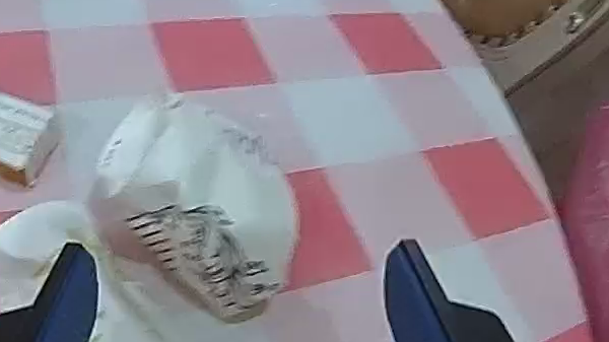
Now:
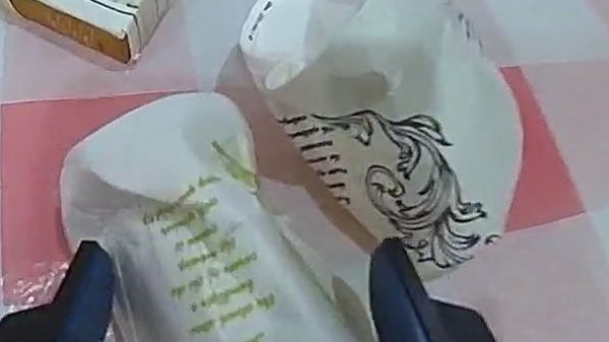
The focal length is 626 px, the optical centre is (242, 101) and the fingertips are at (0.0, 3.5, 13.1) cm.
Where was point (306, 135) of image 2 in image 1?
[143, 227]
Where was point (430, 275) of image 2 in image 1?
[239, 315]
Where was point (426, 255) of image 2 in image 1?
[229, 299]
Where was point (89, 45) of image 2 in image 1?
[0, 175]
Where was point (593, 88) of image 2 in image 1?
[391, 177]
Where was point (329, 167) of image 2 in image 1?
[162, 248]
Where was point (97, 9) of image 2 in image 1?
[4, 151]
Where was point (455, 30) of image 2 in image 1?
[233, 150]
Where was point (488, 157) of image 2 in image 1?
[265, 234]
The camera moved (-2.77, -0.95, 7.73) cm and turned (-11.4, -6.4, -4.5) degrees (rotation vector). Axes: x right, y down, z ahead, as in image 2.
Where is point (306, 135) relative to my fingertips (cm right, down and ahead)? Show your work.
In image 1: (143, 227)
Lens distortion: small
Without the rotation = (143, 227) rotated by (11.4, 6.4, 4.5) degrees = (211, 95)
Disparity in x = 211 - 306 = -95 px
Pixels from centre = 211 - 242 = -31 px
Depth = (focal length × move right - pixels from centre × move ahead) / disparity = (626 × (-2.77) - (-31) × 7.73) / (-95) = (-1734.02 - (-239.63)) / (-95) = -1494.39 / (-95) = 15.7 cm
Right of the camera = (x - centre x) × depth / focal length = (306 - 242) × 15.7 / 626 = 1.6 cm
Down from the camera = (y - centre y) × depth / focal length = (135 - 101) × 15.7 / 626 = 0.9 cm
From the fingertips = (right, down, depth) - fingertips = (1.6, 0.9, 15.7) - (0.0, 3.5, 13.1) = (1.6, -2.6, 2.6) cm
Between the fingers? no
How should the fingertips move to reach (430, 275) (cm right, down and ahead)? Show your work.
In image 1: (239, 315)
Lens distortion: too large to triangulate
Depth ≈ 14.7 cm
Right of the camera ≈ 4.7 cm
Down from the camera ≈ 4.3 cm
From the fingertips = (right, down, depth) - fingertips = (4.7, 4.3, 14.7) - (0.0, 3.5, 13.1) = (4.7, 0.8, 1.6) cm
Between the fingers? maybe
